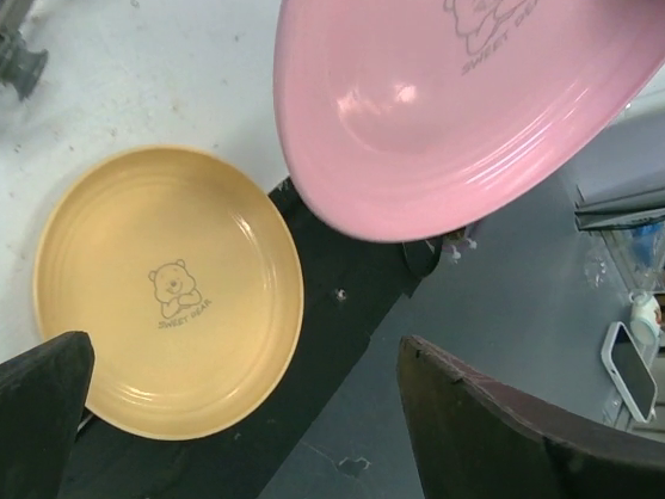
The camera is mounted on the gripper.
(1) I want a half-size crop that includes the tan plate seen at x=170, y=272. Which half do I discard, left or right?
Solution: Right.
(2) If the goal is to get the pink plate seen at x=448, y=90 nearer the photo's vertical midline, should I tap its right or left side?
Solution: Right.
